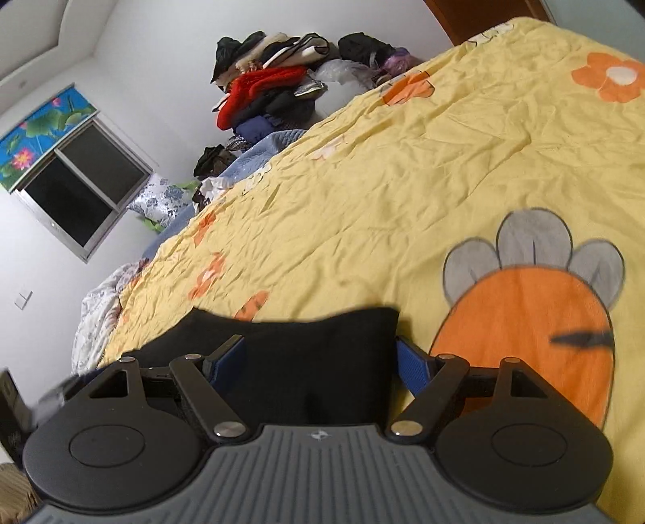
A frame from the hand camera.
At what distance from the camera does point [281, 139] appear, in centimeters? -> 100.9
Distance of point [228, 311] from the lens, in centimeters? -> 34.1
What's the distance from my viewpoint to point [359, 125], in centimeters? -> 41.9
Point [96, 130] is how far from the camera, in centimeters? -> 216.7
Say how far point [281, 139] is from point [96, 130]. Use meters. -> 2.548
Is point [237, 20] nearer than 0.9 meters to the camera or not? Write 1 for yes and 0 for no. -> 0
